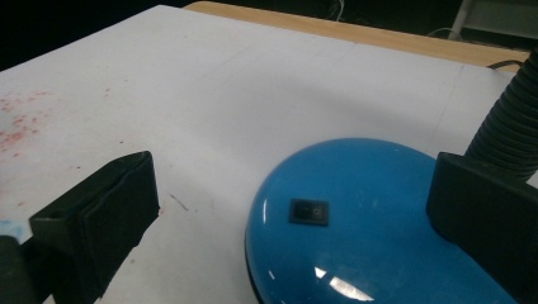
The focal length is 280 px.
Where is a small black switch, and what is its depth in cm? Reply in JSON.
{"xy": [308, 212], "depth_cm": 15.3}
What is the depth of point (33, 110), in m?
0.299
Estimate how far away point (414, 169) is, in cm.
16.9
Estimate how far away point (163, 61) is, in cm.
35.9
